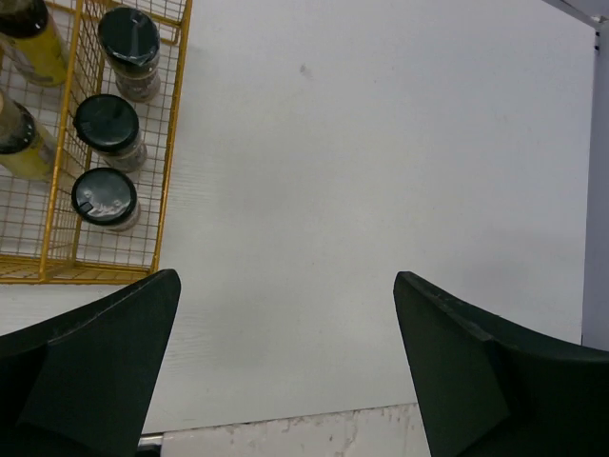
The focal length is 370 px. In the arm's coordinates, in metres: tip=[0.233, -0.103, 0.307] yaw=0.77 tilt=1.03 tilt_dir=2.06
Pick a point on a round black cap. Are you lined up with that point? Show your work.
Round black cap: at (129, 38)
Going straight down, the gripper lands at: (184, 269)
Error right in the picture ≈ -0.065 m
Error up in the picture ≈ 0.167 m
Picture right, in the arm's axes = (cos(yaw), sin(yaw)) = (cos(0.77), sin(0.77)) = (0.718, 0.696)
Picture up, in the arm's axes = (-sin(yaw), cos(yaw)) = (-0.696, 0.718)
Move = error right × picture right + error up × picture up = -0.065 × (0.718, 0.696) + 0.167 × (-0.696, 0.718) = (-0.163, 0.075) m
Target = tip + move = (0.233, -0.103) + (-0.163, 0.075) = (0.070, -0.028) m
Distance to move = √((-0.163)² + 0.075²) = 0.179 m
Lined up (within 0.02 m)? 0.179 ≥ 0.02, so no
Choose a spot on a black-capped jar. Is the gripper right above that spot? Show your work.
Black-capped jar: at (105, 195)
Going straight down, the gripper lands at: (184, 269)
Error right in the picture ≈ -0.076 m
Error up in the picture ≈ 0.053 m
Picture right, in the arm's axes = (cos(yaw), sin(yaw)) = (cos(0.77), sin(0.77)) = (0.718, 0.696)
Picture up, in the arm's axes = (-sin(yaw), cos(yaw)) = (-0.696, 0.718)
Move = error right × picture right + error up × picture up = -0.076 × (0.718, 0.696) + 0.053 × (-0.696, 0.718) = (-0.091, -0.015) m
Target = tip + move = (0.233, -0.103) + (-0.091, -0.015) = (0.142, -0.118) m
Distance to move = √((-0.091)² + (-0.015)²) = 0.092 m
Lined up (within 0.02 m)? 0.092 ≥ 0.02, so no
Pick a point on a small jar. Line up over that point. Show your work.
Small jar: at (107, 123)
Going straight down, the gripper lands at: (184, 269)
Error right in the picture ≈ -0.077 m
Error up in the picture ≈ 0.103 m
Picture right, in the arm's axes = (cos(yaw), sin(yaw)) = (cos(0.77), sin(0.77)) = (0.718, 0.696)
Picture up, in the arm's axes = (-sin(yaw), cos(yaw)) = (-0.696, 0.718)
Move = error right × picture right + error up × picture up = -0.077 × (0.718, 0.696) + 0.103 × (-0.696, 0.718) = (-0.127, 0.020) m
Target = tip + move = (0.233, -0.103) + (-0.127, 0.020) = (0.106, -0.083) m
Distance to move = √((-0.127)² + 0.020²) = 0.129 m
Lined up already (within 0.02 m)? 0.129 ≥ 0.02, so no
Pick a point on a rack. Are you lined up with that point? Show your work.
Rack: at (48, 247)
Going straight down, the gripper lands at: (184, 269)
Error right in the picture ≈ -0.112 m
Error up in the picture ≈ 0.017 m
Picture right, in the arm's axes = (cos(yaw), sin(yaw)) = (cos(0.77), sin(0.77)) = (0.718, 0.696)
Picture up, in the arm's axes = (-sin(yaw), cos(yaw)) = (-0.696, 0.718)
Move = error right × picture right + error up × picture up = -0.112 × (0.718, 0.696) + 0.017 × (-0.696, 0.718) = (-0.092, -0.066) m
Target = tip + move = (0.233, -0.103) + (-0.092, -0.066) = (0.141, -0.169) m
Distance to move = √((-0.092)² + (-0.066)²) = 0.113 m
Lined up (within 0.02 m)? 0.113 ≥ 0.02, so no
